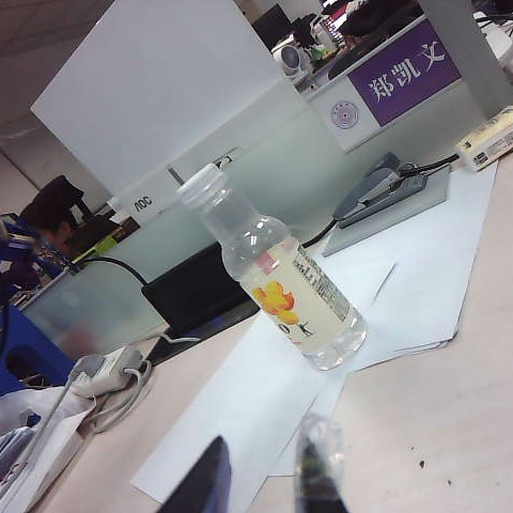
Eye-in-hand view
Along the gripper's pointing direction, the bottle lies ahead of the fingertips by 26 centimetres.
